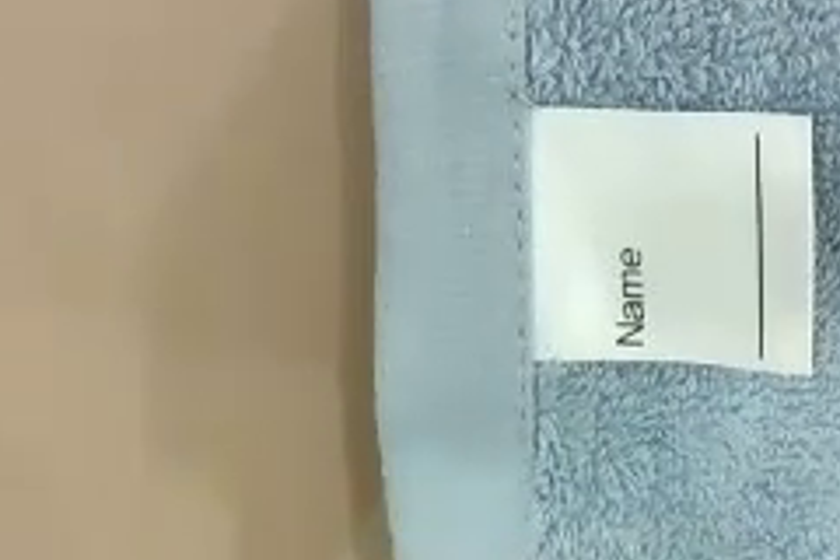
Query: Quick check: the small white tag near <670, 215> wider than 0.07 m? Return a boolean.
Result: false
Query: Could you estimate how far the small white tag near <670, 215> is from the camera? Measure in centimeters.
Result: 15.1 cm
